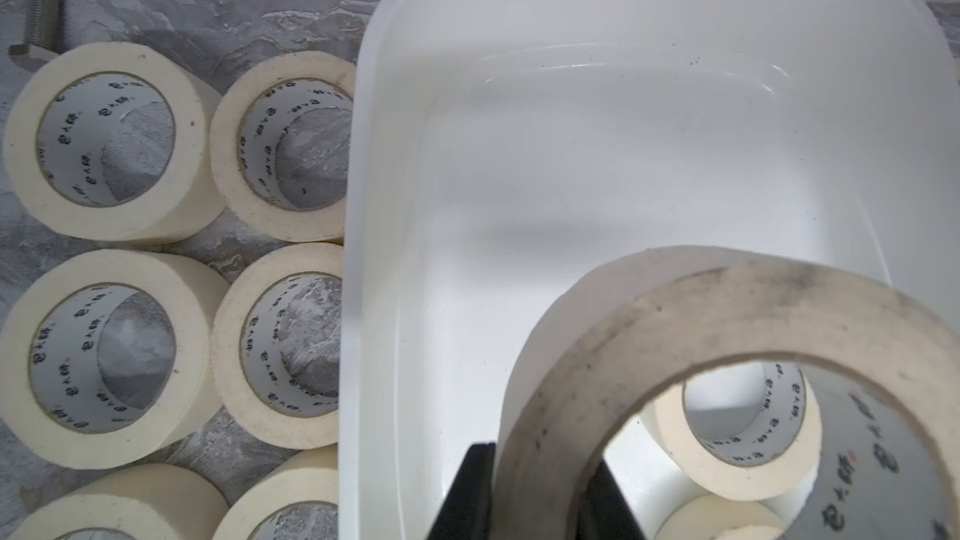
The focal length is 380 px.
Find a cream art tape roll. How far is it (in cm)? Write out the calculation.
Pixel: (130, 78)
Endpoints: (108, 43), (116, 240)
Apparent size = sqrt((116 - 108)**2 + (240 - 43)**2) = 197 px
Real size ~ 11.6 cm
Depth = focal length * real size / apparent size = 380 * 11.6 / 197 = 22.4 cm
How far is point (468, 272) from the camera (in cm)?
27.0
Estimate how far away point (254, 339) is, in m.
0.238
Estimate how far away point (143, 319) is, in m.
0.260
